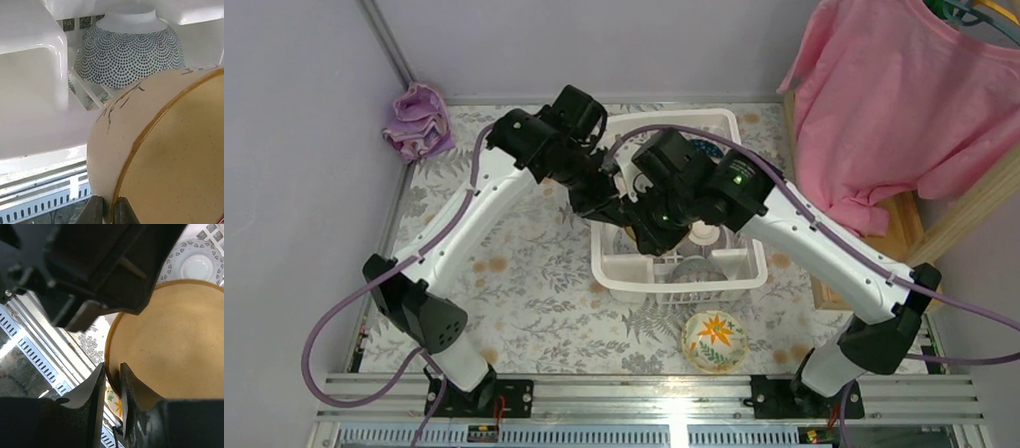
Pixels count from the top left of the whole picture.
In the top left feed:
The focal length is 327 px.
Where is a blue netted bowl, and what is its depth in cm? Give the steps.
Pixel: (126, 53)
Opposite edges: (73, 65), (173, 30)
Size in pixels = √((173 − 73)² + (65 − 30)²) = 106 px
Actual size ≈ 10.1 cm
Depth = focal length × actual size ÷ size in pixels = 327 × 10.1 ÷ 106 = 31.2 cm
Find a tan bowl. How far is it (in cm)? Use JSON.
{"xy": [189, 157], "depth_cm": 21.3}
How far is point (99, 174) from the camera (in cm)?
14.8
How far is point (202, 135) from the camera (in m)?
0.208
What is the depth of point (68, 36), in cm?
34.7
